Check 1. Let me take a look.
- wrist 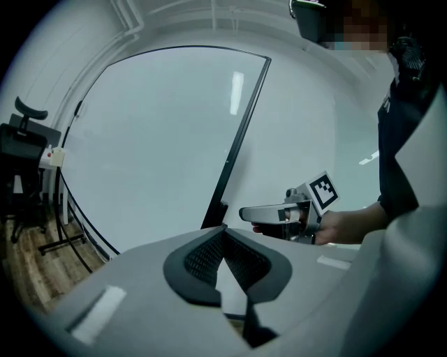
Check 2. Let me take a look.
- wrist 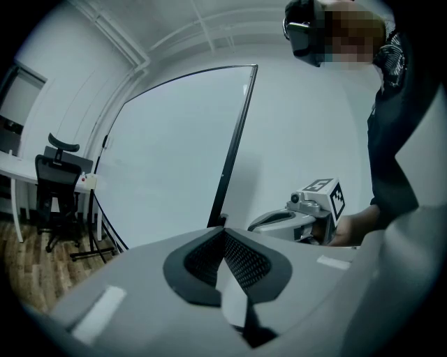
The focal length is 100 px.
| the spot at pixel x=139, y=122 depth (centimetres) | 46.6 |
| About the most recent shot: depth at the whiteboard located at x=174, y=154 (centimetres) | 33.5 |
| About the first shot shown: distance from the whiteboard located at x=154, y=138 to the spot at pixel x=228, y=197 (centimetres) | 64.2 |
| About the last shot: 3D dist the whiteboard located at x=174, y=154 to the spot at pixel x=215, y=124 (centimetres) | 16.4 |
